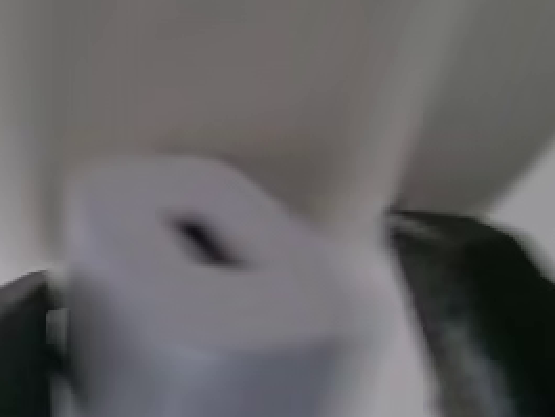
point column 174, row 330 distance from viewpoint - 3.0 inches
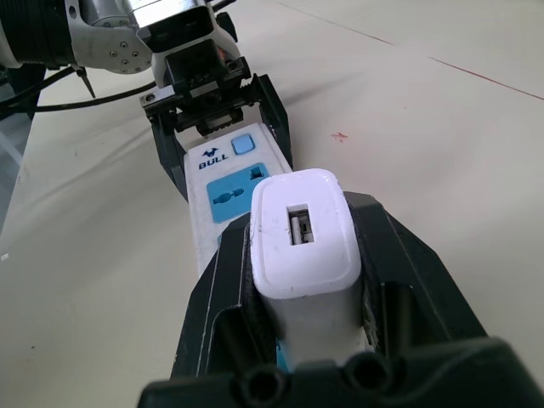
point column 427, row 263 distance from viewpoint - 2.5 inches
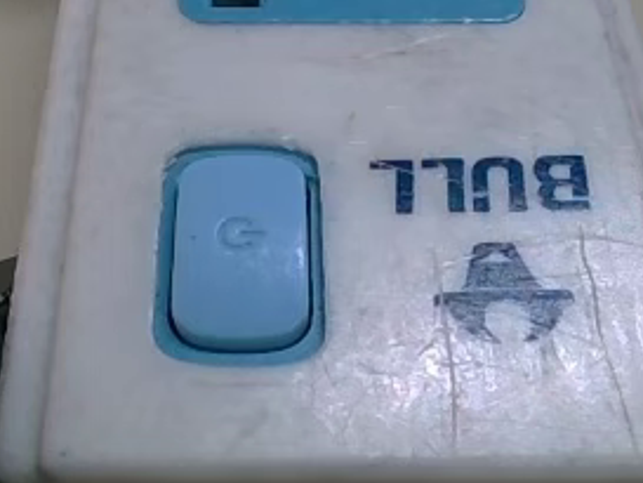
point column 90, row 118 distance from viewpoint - 3.1 inches
